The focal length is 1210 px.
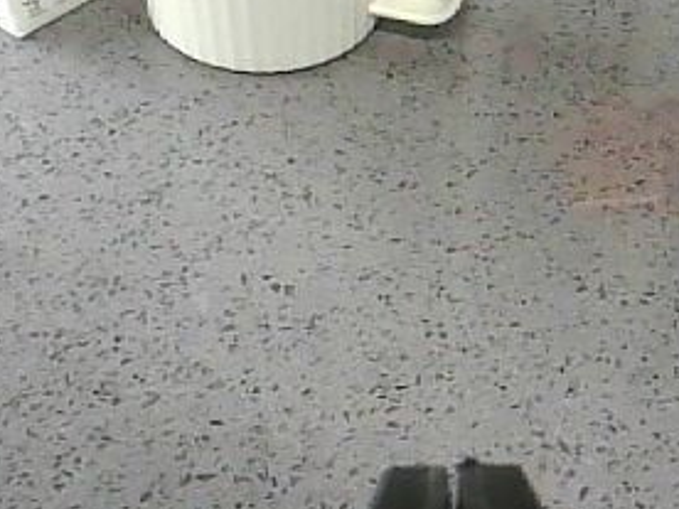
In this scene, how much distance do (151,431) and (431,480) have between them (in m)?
0.18

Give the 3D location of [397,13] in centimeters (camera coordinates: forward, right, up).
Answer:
(37.5, 1.8, 7.4)

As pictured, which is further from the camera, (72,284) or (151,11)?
(151,11)

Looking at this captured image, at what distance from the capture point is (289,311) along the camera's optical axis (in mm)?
307

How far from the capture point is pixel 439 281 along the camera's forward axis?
0.31 metres

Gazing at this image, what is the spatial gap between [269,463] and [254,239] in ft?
0.23

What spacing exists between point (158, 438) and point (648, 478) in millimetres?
111

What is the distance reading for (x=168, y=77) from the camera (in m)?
0.37

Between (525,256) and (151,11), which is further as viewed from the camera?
(151,11)

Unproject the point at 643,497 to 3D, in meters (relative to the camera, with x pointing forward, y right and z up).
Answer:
(0.265, 0.068, -0.054)

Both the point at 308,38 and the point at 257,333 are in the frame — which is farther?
the point at 308,38

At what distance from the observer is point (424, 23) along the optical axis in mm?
374

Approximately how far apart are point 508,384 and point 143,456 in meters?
0.09

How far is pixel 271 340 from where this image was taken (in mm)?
300

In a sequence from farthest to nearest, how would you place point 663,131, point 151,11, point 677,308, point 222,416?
point 151,11 > point 663,131 > point 677,308 > point 222,416

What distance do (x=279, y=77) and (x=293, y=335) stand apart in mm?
103

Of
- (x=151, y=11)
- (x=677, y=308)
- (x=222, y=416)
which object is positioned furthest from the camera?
(x=151, y=11)

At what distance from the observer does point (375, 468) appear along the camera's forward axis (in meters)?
0.27

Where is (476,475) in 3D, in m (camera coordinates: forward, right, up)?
(0.109, 0.012, -0.020)

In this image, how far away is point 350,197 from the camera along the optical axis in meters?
0.34

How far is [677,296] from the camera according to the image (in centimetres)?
30.9

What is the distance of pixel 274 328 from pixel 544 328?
6.8cm

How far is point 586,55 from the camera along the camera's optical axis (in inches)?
15.04
